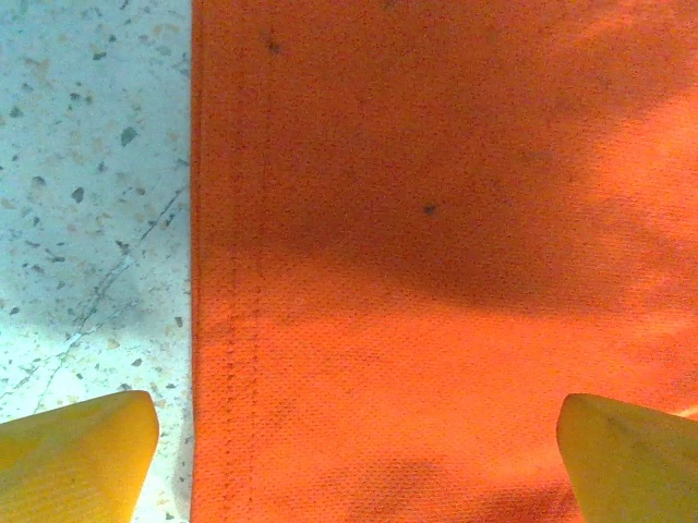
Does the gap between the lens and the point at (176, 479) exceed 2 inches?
Yes
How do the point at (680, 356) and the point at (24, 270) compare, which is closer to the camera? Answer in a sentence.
The closer one is the point at (24, 270).
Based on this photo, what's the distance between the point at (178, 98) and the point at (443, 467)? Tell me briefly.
Estimated: 4.9 inches.
